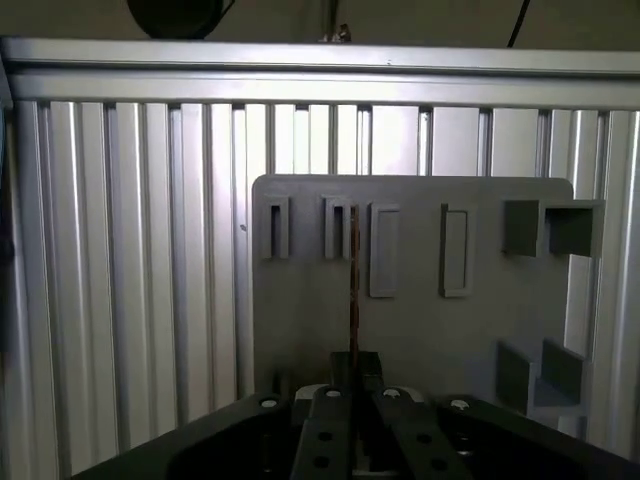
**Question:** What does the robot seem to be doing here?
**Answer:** Holding a thin strip near a slotted panel

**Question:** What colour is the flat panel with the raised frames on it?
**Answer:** The panel is gray.

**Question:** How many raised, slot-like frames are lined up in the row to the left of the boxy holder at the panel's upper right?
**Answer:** There are four of them.

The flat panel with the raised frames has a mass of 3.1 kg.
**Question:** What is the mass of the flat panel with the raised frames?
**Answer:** 3.1 kg

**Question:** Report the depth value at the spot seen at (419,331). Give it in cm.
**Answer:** Approx. 25.5 cm.

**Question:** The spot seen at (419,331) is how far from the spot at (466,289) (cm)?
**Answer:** Approx. 4.0 cm.

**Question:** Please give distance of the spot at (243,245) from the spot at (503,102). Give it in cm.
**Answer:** Approx. 19.1 cm.

